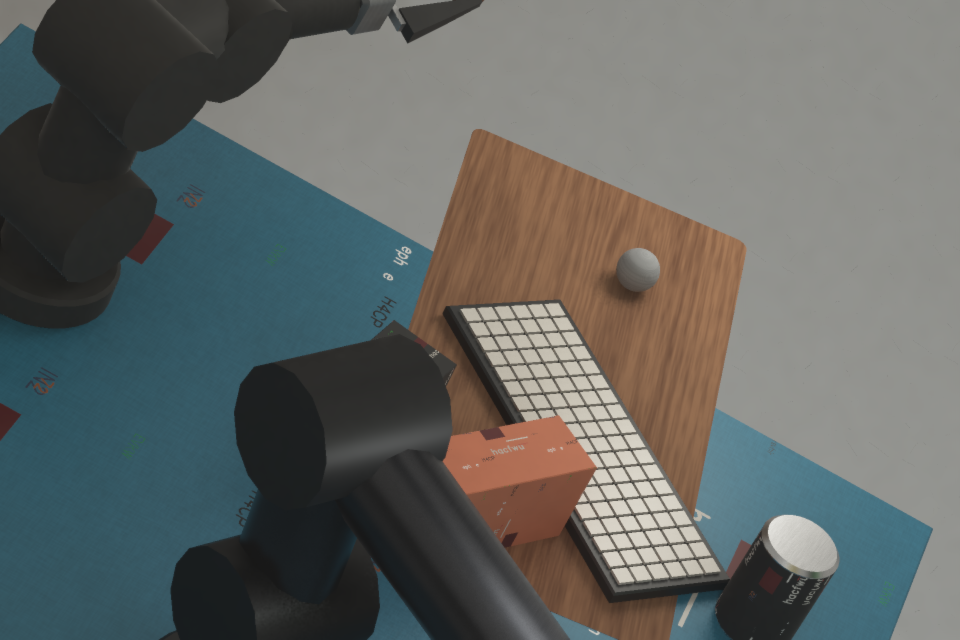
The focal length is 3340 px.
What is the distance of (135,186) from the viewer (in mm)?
2855

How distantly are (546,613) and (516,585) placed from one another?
0.118 ft

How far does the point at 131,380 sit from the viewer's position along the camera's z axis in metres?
2.91

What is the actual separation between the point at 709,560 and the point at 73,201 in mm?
654

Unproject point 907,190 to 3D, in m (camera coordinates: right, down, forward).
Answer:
(0.610, -0.185, 4.762)

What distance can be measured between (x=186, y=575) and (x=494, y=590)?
25.0 centimetres

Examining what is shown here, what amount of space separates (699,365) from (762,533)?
0.35 m

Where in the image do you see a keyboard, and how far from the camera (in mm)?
(628,478), 3031 mm

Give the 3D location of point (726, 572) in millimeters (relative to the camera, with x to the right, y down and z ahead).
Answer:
(223, 228, 3014)

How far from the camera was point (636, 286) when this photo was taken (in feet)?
10.63

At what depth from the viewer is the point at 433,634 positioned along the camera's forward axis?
2.48 m

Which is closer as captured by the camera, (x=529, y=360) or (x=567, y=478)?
(x=567, y=478)

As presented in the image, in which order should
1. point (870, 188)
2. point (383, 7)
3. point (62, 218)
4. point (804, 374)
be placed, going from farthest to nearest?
point (870, 188) > point (804, 374) > point (383, 7) > point (62, 218)

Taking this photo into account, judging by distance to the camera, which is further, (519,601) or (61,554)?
(61,554)

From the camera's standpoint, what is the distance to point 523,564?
2.92m

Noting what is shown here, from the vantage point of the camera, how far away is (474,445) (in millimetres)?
2870

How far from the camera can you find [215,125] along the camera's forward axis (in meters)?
4.28

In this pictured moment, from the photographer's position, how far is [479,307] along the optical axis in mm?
3135
